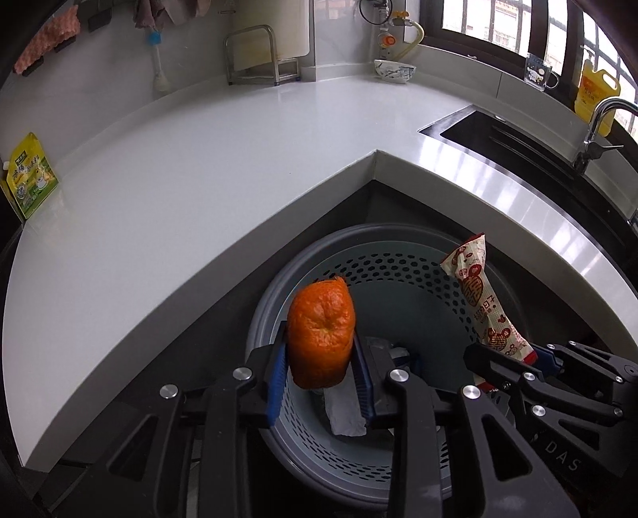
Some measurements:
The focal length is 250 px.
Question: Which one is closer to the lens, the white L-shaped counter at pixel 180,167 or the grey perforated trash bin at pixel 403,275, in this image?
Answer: That's the white L-shaped counter.

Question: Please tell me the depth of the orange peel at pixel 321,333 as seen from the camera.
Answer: 0.096 m.

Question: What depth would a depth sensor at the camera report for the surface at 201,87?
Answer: That's 0.469 m.

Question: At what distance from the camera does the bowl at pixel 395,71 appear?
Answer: Maybe 0.447 m.

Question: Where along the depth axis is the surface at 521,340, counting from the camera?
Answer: Approximately 0.106 m.

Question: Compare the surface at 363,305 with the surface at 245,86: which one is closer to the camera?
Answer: The surface at 363,305 is closer to the camera.

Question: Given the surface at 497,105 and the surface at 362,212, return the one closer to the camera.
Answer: The surface at 362,212 is in front.

